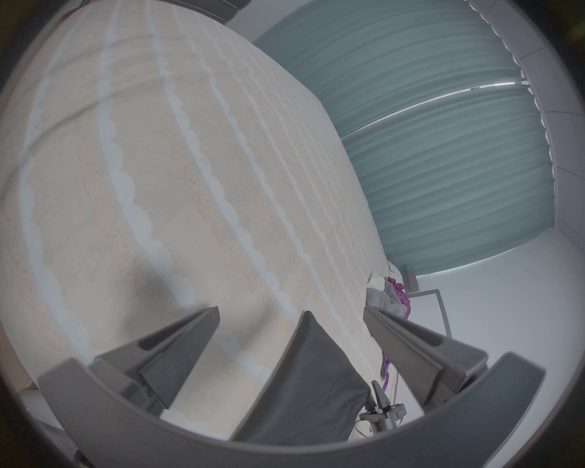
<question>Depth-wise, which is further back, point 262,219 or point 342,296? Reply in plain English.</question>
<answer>Comparing point 342,296 and point 262,219, the more distant object is point 342,296.</answer>
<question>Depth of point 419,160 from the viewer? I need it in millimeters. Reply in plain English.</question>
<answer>The camera sees point 419,160 at a depth of 1077 millimeters.</answer>
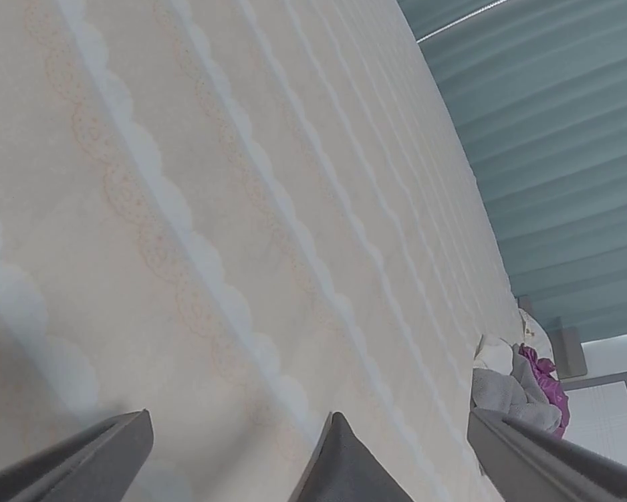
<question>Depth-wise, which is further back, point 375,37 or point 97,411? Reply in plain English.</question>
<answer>Comparing point 97,411 and point 375,37, the more distant object is point 375,37.</answer>
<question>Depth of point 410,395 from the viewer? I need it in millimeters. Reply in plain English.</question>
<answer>The camera sees point 410,395 at a depth of 287 millimeters.</answer>
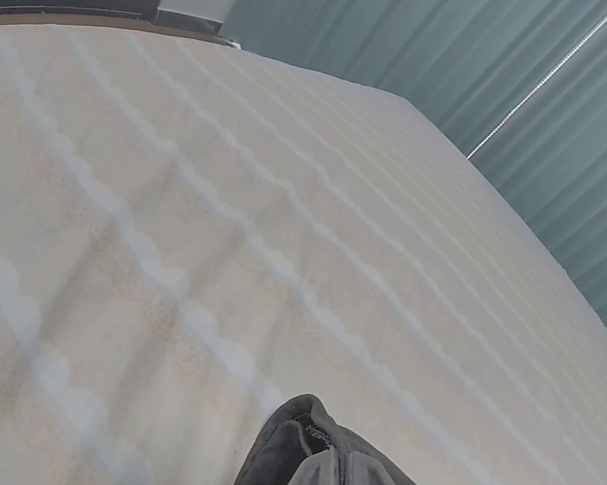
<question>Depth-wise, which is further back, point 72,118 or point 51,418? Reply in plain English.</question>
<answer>Comparing point 51,418 and point 72,118, the more distant object is point 72,118.</answer>
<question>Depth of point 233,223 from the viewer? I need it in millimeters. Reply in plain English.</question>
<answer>The camera sees point 233,223 at a depth of 242 millimeters.</answer>
